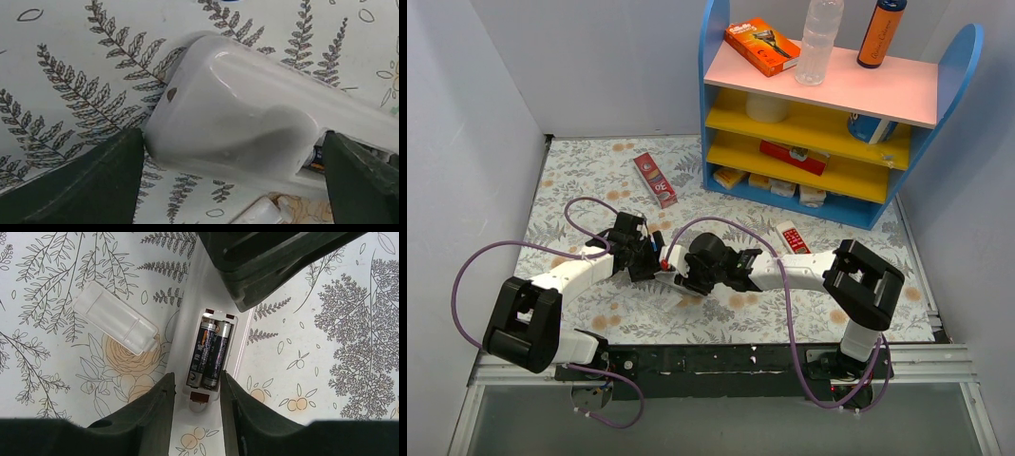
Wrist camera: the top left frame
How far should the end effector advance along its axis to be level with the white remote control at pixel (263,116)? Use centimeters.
0.9 centimeters.
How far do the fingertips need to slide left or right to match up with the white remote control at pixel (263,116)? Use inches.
Right by 0.4 inches.
